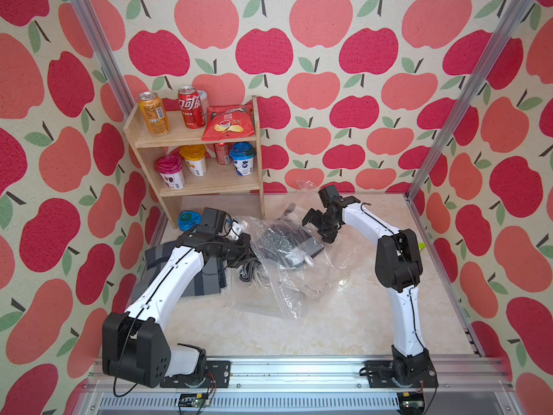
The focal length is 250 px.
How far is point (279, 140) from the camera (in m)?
1.052
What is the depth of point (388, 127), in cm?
101.2
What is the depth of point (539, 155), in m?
0.650
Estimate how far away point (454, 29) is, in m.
0.770
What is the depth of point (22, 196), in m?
0.538
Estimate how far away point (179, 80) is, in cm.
87.2
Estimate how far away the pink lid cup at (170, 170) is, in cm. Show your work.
Physical size ~ 8.4 cm
Edges: (157, 172), (182, 169)
Size in the image = sqrt((182 - 157)**2 + (172 - 169)**2) = 25 px
Depth = focal length * physical size / size in the image = 250 * 8.4 / 25 = 84.0 cm
